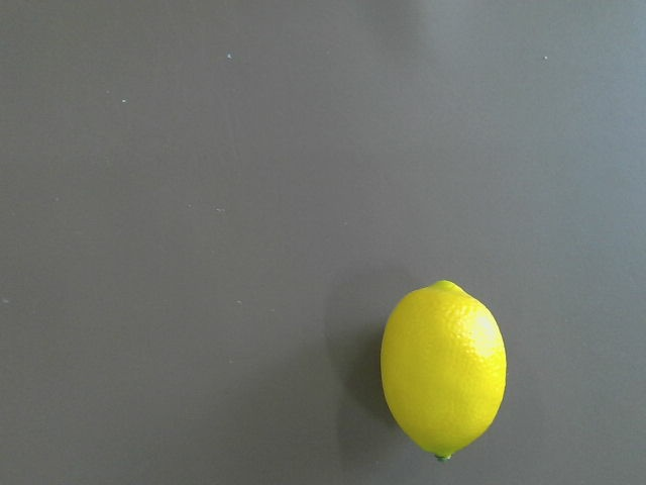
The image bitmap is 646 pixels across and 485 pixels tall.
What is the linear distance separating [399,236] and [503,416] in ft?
0.421

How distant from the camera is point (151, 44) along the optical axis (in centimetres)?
30.4

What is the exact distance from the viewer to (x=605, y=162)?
0.334 metres

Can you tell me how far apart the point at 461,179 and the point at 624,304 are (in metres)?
0.138

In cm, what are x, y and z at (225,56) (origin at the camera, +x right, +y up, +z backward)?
(-6.5, 12.5, -31.0)

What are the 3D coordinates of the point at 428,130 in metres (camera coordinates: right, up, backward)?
(0.071, 0.078, -0.320)

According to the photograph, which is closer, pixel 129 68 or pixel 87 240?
pixel 87 240

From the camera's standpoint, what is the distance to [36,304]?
0.265 meters

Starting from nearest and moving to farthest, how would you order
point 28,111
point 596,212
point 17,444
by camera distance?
point 17,444
point 28,111
point 596,212

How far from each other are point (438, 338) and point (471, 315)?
0.023 metres

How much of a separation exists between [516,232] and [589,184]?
0.226ft

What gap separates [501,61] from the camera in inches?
13.32

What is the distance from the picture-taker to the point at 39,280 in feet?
0.879

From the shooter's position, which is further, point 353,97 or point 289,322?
point 353,97

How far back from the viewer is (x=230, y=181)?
0.295 meters

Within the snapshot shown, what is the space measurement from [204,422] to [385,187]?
0.592 ft

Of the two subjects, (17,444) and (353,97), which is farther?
(353,97)

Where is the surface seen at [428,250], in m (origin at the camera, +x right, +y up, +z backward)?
(0.068, -0.003, -0.304)

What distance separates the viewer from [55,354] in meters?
0.262

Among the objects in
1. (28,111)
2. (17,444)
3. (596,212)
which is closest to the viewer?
(17,444)

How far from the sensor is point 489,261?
308 millimetres

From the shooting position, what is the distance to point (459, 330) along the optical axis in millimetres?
233

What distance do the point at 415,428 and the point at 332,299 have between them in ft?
0.294
